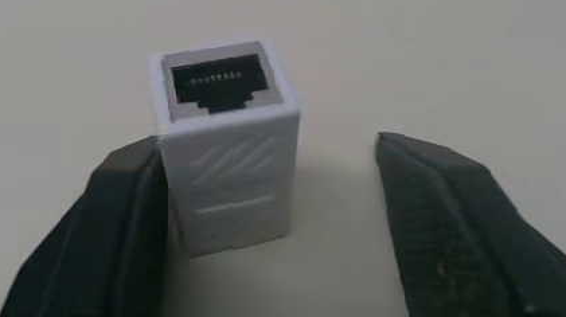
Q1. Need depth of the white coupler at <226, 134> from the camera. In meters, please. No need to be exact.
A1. 0.08 meters

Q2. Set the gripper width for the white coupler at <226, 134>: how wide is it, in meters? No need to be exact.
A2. 0.02 meters

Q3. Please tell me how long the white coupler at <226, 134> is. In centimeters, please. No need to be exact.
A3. 4 centimeters

